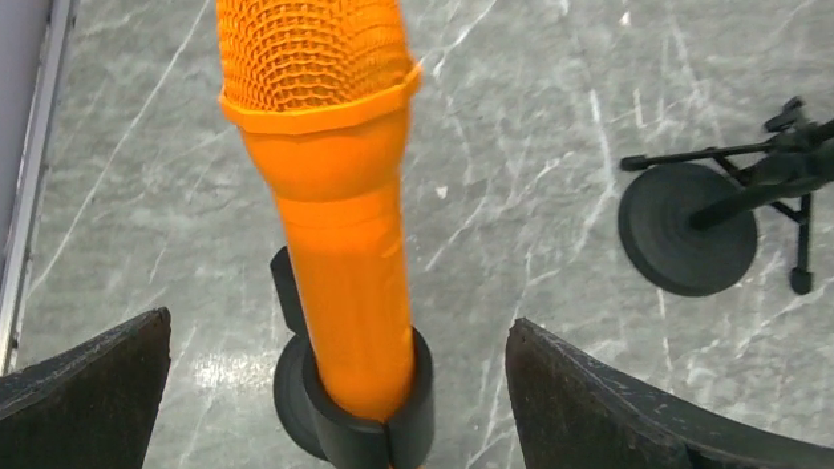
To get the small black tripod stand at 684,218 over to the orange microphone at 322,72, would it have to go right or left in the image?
left

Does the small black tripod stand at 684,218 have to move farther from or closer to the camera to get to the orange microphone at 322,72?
closer

